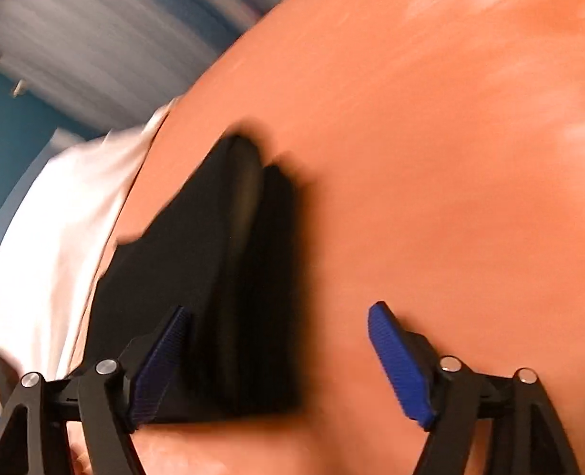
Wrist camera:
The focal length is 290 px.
Question: Give me the range from the camera to the spot at pixel (415,405). (in mm)
Answer: 65 mm

Question: Which is farther from the spot the photo was taken from, the spot at pixel (38,350) or the spot at pixel (185,224)?
Answer: The spot at pixel (38,350)

Question: As seen in the photo, which lies farther from the camera: the spot at pixel (98,55) or the spot at pixel (230,274)?
Answer: The spot at pixel (98,55)

